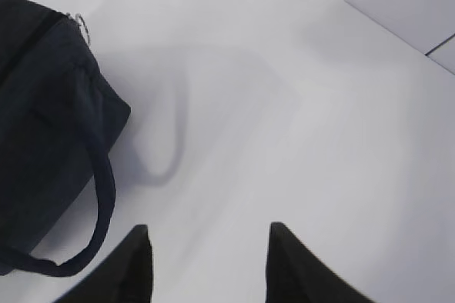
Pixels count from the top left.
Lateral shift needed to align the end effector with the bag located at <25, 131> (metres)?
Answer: left 0.132 m
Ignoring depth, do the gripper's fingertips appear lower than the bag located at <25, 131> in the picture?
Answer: yes
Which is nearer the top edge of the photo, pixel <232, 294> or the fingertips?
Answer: the fingertips
